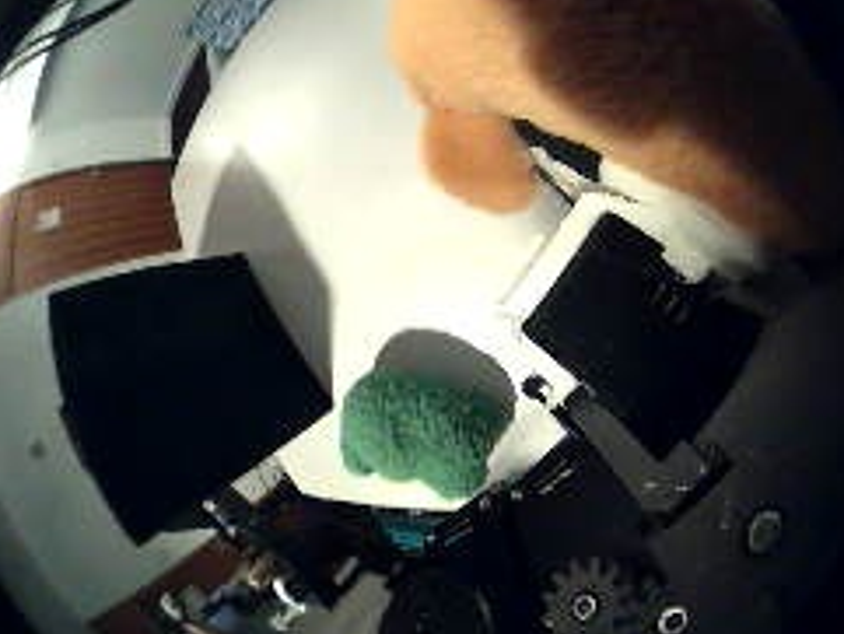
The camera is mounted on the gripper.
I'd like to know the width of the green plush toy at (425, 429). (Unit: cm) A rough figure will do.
Measured across, the green plush toy at (425, 429) comes to 8 cm.
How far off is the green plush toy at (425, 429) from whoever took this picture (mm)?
From where the picture was taken, the green plush toy at (425, 429) is about 180 mm away.
